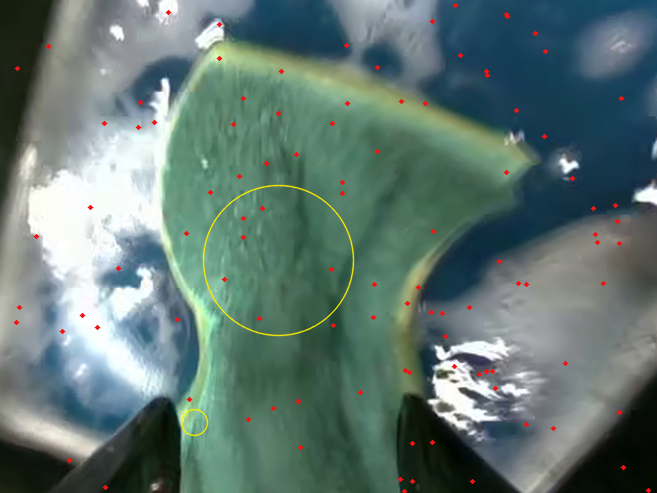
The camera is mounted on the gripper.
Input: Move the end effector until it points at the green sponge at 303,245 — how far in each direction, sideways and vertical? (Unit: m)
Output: Right by 0.00 m, up by 0.02 m
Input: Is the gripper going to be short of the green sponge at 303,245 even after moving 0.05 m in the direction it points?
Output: No
